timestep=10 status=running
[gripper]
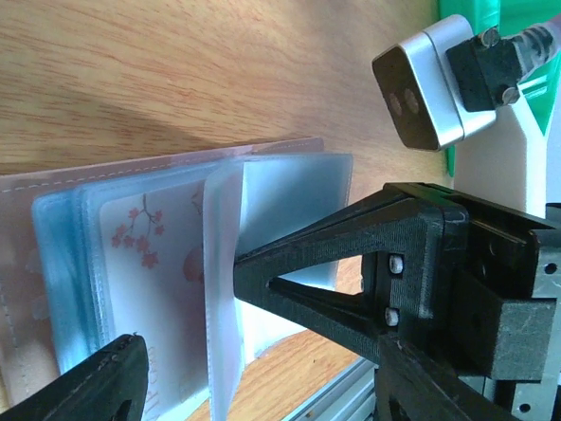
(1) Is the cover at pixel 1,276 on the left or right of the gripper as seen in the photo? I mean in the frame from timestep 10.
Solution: left
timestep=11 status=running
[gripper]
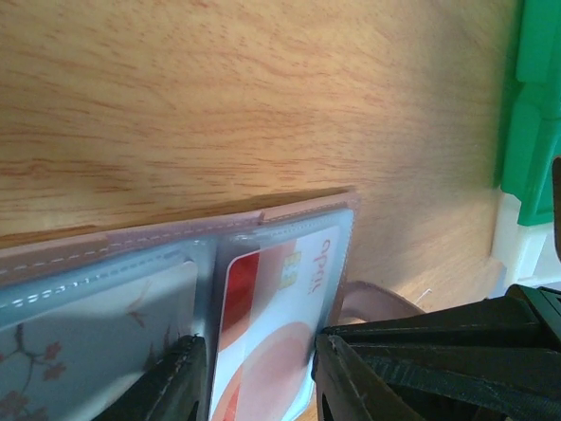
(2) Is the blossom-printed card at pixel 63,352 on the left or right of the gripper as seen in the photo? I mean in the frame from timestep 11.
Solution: left
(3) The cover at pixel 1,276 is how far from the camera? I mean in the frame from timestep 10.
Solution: 3.7 inches
